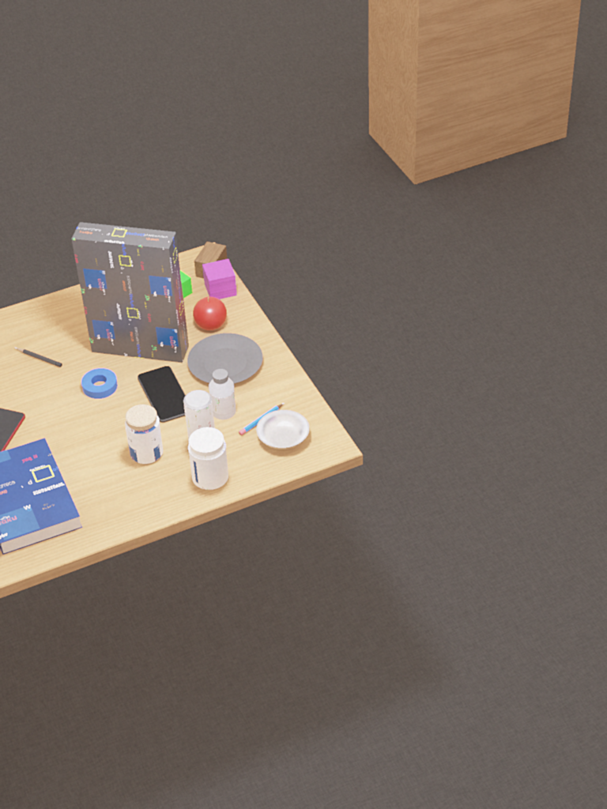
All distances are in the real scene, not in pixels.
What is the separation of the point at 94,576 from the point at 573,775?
1.228 meters

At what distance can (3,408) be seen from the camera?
9.883 feet

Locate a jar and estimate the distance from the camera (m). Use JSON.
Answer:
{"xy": [143, 434], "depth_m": 2.838}

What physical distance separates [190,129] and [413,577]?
2.025 meters

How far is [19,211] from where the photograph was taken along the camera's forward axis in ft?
15.411

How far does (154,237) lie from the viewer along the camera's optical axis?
114.83 inches

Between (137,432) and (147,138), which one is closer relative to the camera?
(137,432)

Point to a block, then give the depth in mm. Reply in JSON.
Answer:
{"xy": [209, 257], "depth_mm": 3276}

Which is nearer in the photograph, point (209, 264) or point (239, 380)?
point (239, 380)

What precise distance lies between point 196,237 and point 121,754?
1818mm

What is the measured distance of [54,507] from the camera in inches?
109.67

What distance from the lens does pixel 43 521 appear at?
2763mm

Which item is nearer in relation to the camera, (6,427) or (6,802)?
(6,427)

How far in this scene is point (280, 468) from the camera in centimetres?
288.2

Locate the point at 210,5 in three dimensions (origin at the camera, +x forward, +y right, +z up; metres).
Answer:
(5.564, -0.345, 1.484)

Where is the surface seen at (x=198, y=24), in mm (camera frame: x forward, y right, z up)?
(5466, -382, 1386)

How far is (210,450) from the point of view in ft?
9.101

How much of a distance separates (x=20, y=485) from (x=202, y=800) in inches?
33.27

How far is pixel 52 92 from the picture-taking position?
16.976 ft
